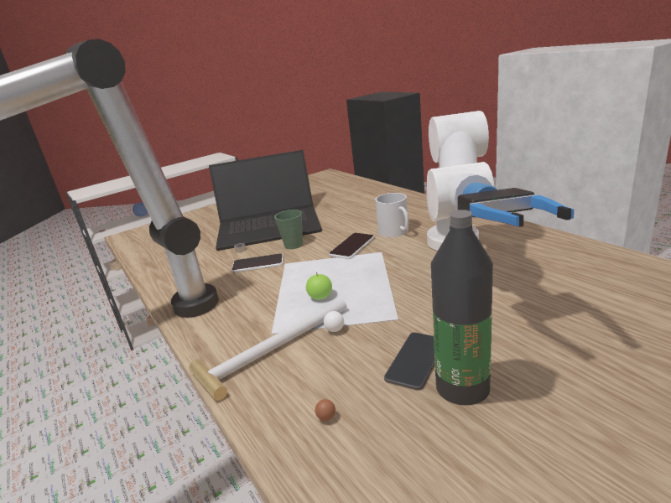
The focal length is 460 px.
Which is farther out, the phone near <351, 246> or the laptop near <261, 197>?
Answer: the laptop
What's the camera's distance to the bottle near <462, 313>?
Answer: about 2.1 feet
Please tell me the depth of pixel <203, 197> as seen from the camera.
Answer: about 7.4 feet
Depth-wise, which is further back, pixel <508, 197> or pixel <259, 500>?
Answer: pixel <259, 500>
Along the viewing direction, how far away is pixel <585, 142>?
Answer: about 6.6 feet
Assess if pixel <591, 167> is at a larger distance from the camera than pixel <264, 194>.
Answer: yes
